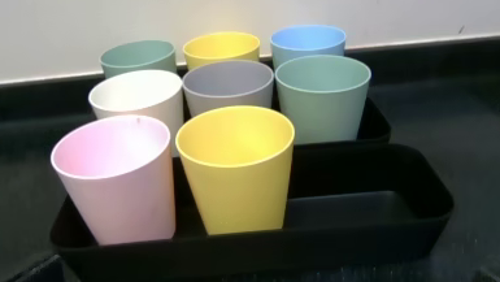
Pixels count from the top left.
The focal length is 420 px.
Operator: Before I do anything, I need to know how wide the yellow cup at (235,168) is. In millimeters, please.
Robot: ~66 millimeters
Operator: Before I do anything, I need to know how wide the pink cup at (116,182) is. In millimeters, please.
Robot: ~67 millimeters
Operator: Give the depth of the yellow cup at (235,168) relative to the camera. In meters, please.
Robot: ~0.242 meters
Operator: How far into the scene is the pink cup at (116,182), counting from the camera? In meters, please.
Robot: ~0.250 meters
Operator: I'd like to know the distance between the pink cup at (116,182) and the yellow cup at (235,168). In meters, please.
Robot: ~0.072 meters
